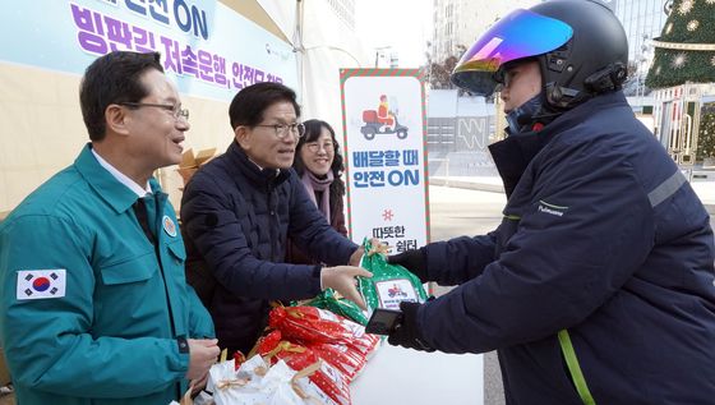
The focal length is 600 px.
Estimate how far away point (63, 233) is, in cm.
108.5
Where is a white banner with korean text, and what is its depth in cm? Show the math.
Location: (386, 156)
Endpoints: (379, 69), (393, 253)
Size in pixels = sqrt((393 - 379)**2 + (253 - 69)**2) = 185 px
Actual size ~ 107.5 cm
Depth = focal length * actual size / size in pixels = 600 * 107.5 / 185 = 348.6 cm
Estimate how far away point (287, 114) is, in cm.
168.4
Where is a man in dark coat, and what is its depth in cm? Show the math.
Location: (258, 221)
Endpoints: (253, 344), (258, 83)
Size in pixels = sqrt((258 - 253)**2 + (344 - 83)**2) = 261 px
Actual size ~ 68.9 cm
Depth = focal length * actual size / size in pixels = 600 * 68.9 / 261 = 158.4 cm
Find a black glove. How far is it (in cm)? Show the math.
Location: (407, 328)
Endpoints: (405, 302), (410, 348)
Size in pixels = sqrt((410 - 405)**2 + (348 - 302)**2) = 46 px
Actual size ~ 9.2 cm
Depth = focal length * actual size / size in pixels = 600 * 9.2 / 46 = 120.0 cm
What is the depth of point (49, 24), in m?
1.80
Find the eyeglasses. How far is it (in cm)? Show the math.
Location: (164, 106)
Endpoints: (118, 102), (188, 113)
Size in pixels = sqrt((188 - 118)**2 + (113 - 102)**2) = 71 px
Actual size ~ 15.3 cm
Depth = focal length * actual size / size in pixels = 600 * 15.3 / 71 = 129.3 cm
